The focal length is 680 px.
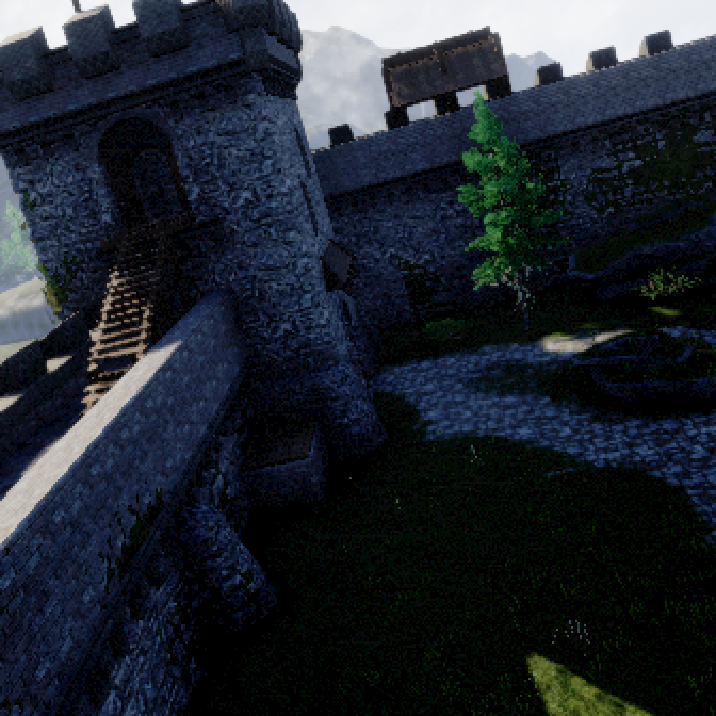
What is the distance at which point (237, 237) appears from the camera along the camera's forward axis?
23.7m

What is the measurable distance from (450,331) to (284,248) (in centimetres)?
1180

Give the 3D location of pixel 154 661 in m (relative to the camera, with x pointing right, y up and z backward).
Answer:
(-4.25, -6.05, -14.90)

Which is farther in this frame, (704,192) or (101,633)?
(704,192)

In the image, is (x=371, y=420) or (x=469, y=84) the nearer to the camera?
(x=371, y=420)

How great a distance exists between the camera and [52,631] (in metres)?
10.9

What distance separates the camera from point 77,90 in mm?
21546

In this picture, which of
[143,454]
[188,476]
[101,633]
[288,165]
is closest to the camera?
[101,633]

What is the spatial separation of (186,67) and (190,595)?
15894 millimetres

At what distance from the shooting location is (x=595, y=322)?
3034 cm

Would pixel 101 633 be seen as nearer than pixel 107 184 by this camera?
Yes

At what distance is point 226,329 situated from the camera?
2284 centimetres

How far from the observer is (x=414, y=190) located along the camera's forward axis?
1443 inches

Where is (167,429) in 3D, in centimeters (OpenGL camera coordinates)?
(-460, -158, -1643)

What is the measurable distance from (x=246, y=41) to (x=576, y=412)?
16316 mm

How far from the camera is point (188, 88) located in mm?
21535

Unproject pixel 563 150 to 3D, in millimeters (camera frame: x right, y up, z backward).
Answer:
(10793, 11190, -35710)

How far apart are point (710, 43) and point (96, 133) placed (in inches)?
1175

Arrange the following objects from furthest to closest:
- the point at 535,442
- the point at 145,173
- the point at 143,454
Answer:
the point at 145,173 > the point at 535,442 > the point at 143,454

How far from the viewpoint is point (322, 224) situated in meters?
29.6

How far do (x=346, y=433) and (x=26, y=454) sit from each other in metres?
11.3

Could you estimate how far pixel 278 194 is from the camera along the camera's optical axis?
23.1 meters

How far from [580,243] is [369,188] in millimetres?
11789
